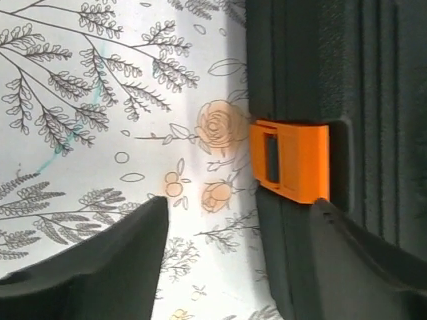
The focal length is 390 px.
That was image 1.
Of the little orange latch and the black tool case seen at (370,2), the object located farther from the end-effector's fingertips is the black tool case.
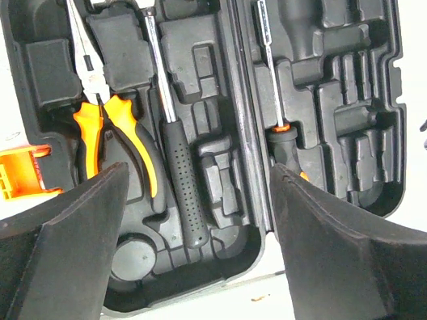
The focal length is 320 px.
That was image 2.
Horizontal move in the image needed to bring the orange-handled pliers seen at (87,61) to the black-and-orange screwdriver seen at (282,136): right.
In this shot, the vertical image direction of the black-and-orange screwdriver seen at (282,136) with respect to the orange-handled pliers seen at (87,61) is down.
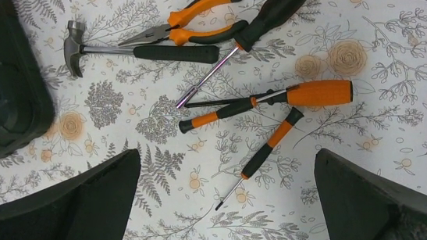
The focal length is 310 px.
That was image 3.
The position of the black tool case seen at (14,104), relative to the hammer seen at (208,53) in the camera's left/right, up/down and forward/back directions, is 23.3 centimetres to the left, 5.7 centimetres down and 1.4 centimetres forward.
